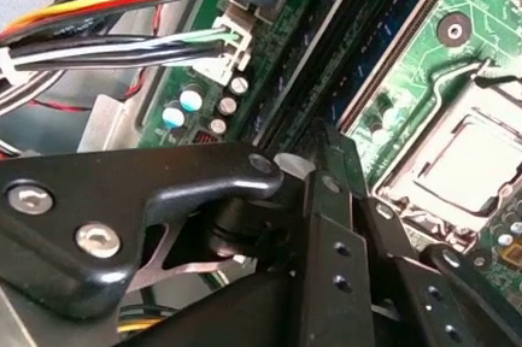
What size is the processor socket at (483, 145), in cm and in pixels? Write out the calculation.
True size ≈ 5.7 cm
Endpoints: (424, 214), (521, 101)
Apparent size = √((521 − 424)² + (214 − 101)²) = 149 px
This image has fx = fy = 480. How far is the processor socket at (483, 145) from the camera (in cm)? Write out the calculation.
Distance = focal length × true size / apparent size = 480 × 5.7 / 149 = 18.4 cm
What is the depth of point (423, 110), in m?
0.178
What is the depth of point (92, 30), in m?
0.119
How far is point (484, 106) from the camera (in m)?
0.174
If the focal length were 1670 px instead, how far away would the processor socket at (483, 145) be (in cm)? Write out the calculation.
Distance = focal length × true size / apparent size = 1670 × 5.7 / 149 = 63.9 cm
